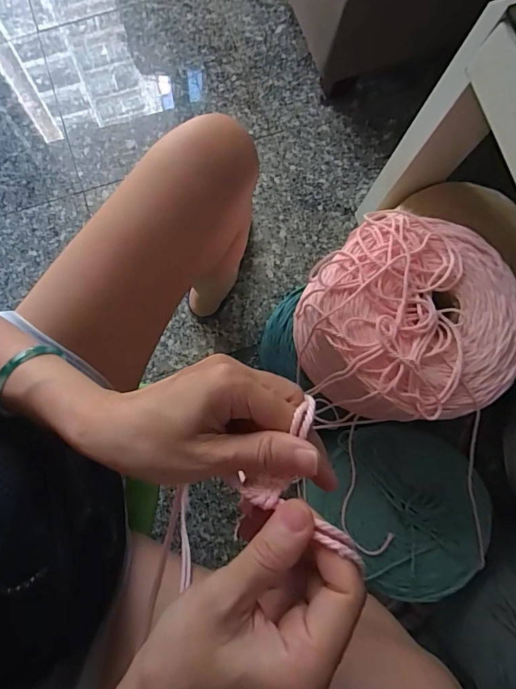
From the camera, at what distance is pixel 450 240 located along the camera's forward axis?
0.496 metres

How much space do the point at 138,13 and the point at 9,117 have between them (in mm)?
356

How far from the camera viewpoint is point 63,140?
80.4 centimetres

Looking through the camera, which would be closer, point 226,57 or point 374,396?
point 374,396

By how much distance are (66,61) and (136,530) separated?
0.916 m

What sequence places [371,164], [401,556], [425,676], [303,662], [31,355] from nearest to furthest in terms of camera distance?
1. [303,662]
2. [31,355]
3. [425,676]
4. [401,556]
5. [371,164]

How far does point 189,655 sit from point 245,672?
25mm

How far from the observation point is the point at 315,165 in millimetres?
843

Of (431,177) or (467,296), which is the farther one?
(431,177)

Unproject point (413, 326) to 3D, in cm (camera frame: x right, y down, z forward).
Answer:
(15.7, -2.0, 46.1)

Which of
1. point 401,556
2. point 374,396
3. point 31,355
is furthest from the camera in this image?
point 401,556

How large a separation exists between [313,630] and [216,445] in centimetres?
8.7

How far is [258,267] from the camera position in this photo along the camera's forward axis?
2.644 feet

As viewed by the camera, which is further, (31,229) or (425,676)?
(31,229)

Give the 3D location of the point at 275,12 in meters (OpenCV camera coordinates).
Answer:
(0.031, -0.708, 0.882)

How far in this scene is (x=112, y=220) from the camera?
1.203 feet

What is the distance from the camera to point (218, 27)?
2.844 feet

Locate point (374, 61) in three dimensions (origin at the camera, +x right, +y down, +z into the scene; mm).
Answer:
(193, -483, 729)

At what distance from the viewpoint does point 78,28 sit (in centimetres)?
83.4

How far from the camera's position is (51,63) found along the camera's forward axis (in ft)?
2.682

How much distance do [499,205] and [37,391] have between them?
70.9 centimetres

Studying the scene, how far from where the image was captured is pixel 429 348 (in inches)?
18.19

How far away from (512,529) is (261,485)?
0.642 m
